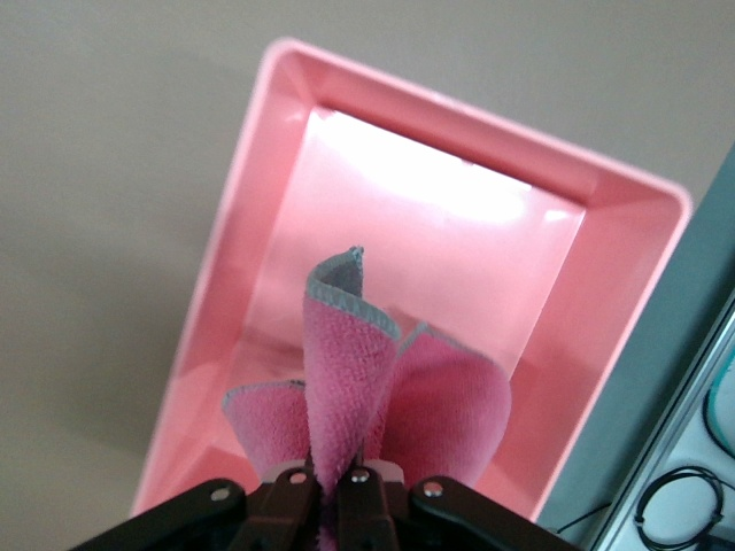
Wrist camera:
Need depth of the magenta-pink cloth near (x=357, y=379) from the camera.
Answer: roughly 12.8 cm
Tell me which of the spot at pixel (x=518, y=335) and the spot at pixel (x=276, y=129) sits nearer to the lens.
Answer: the spot at pixel (x=276, y=129)
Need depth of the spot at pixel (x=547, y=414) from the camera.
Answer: roughly 30.7 cm
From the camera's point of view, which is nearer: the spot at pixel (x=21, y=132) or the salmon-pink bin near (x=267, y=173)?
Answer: the salmon-pink bin near (x=267, y=173)
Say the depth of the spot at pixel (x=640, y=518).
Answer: roughly 113.5 cm
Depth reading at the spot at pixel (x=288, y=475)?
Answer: roughly 11.8 cm
